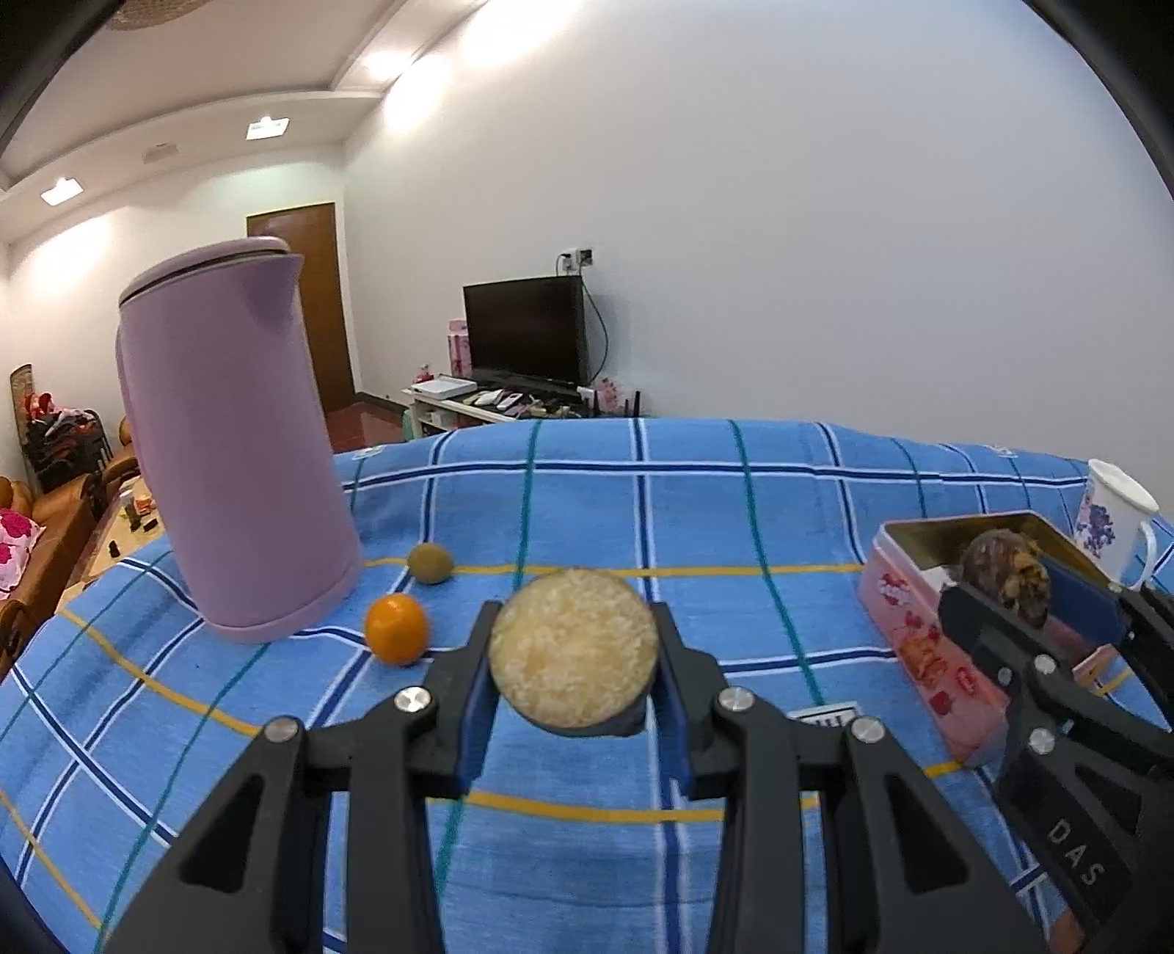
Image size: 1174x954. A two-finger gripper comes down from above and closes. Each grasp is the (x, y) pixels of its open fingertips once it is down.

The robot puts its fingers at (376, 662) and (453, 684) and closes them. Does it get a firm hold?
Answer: No

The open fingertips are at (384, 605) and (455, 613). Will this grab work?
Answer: No

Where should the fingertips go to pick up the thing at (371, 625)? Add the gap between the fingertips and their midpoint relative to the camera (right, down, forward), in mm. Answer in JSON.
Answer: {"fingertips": [[351, 655], [450, 623]], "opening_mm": 57, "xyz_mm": [-91, 72, 216]}

